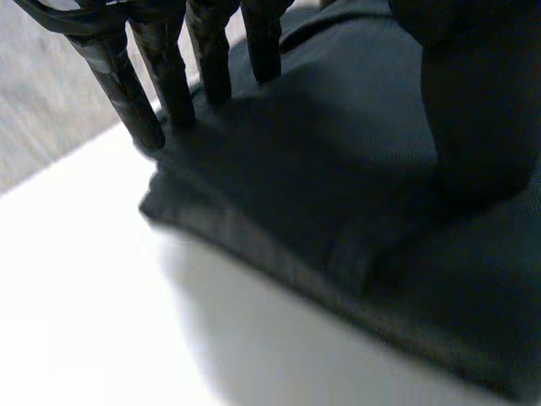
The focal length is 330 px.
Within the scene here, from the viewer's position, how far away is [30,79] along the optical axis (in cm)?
49.1

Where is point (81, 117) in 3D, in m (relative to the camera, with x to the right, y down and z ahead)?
(-0.314, -0.147, 0.545)

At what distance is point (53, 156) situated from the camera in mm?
530

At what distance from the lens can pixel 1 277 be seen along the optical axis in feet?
0.757

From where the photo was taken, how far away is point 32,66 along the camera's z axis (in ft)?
1.610

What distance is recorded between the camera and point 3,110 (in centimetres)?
47.8

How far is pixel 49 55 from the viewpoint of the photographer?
501 mm

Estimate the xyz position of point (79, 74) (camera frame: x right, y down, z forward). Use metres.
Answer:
(-0.311, -0.212, 0.531)

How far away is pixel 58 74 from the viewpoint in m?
0.514

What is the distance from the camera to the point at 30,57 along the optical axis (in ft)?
1.599

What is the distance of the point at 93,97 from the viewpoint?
0.551 meters

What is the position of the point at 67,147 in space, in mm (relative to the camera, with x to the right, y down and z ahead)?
(-334, -96, 539)
